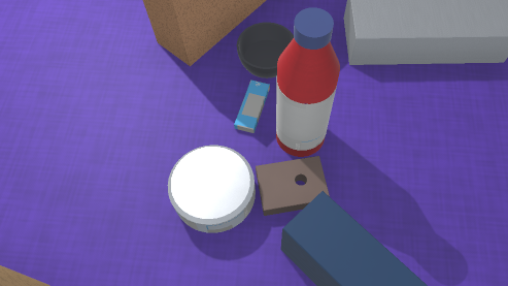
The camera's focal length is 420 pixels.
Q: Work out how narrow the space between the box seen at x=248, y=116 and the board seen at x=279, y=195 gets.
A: 4.7 centimeters
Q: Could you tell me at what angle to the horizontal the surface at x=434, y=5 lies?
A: 0°
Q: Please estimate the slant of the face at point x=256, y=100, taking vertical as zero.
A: 89°
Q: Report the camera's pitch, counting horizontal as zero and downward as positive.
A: 61°
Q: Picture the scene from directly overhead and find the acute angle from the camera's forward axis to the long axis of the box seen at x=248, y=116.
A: 21°
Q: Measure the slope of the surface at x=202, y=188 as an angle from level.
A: 0°
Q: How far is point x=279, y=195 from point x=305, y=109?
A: 9.4 centimeters
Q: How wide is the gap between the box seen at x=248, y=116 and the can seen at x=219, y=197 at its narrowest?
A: 3.9 centimeters
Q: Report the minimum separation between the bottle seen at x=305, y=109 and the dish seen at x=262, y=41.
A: 5.1 centimeters
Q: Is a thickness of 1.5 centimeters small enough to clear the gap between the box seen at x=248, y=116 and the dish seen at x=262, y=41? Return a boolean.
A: false
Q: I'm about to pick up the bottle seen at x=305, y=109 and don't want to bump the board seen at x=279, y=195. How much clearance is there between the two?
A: 0.9 centimeters
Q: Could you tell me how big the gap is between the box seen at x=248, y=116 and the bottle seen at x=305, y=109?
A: 2.3 centimeters
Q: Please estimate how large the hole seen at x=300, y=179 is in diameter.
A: 1.3 centimeters
